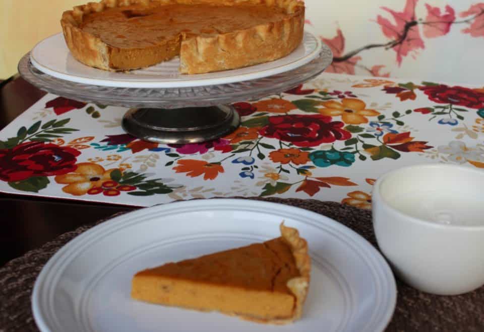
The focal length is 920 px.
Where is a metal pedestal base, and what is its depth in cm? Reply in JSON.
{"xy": [181, 123], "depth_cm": 93.9}
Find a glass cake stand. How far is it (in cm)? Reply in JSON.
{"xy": [177, 102], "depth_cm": 84.0}
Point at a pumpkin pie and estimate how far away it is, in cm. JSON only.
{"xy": [235, 281], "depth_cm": 61.7}
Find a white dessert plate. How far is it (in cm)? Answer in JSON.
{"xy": [163, 71], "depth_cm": 94.3}
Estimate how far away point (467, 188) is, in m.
0.67
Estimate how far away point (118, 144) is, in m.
0.93
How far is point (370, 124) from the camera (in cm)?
97.7
